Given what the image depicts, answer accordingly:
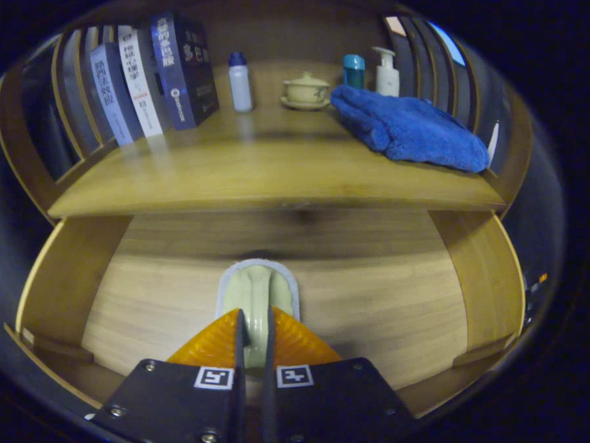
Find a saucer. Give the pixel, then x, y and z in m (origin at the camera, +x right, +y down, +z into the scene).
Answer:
(306, 106), at (0.027, -0.211, 0.296)

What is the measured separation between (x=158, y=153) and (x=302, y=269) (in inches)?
8.96

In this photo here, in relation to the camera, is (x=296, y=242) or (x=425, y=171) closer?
(x=425, y=171)

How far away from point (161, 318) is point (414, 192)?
0.277 metres

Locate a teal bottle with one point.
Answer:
[354,70]

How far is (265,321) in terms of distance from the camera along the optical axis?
4.97 inches

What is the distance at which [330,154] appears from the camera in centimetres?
19.3

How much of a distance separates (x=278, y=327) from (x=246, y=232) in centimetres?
17.2

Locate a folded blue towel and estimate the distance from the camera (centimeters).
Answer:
(409,128), 16.2 centimeters

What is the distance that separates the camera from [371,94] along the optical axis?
232mm

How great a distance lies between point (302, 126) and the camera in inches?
9.97

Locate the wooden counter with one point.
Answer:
(252, 171)

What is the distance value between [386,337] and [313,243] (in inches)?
5.97

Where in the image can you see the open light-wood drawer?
(376,314)

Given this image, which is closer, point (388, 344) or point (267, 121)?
point (388, 344)

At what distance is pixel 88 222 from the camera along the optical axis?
16.9 centimetres

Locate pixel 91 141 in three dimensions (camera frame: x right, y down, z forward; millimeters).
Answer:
(-281, -143, 178)

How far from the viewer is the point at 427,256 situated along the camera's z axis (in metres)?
0.248

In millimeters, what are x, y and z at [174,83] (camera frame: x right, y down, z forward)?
(-147, -221, 193)

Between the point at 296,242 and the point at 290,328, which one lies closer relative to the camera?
the point at 290,328

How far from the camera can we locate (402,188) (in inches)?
6.28

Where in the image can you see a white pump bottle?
(386,72)

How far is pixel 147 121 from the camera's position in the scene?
0.763 feet
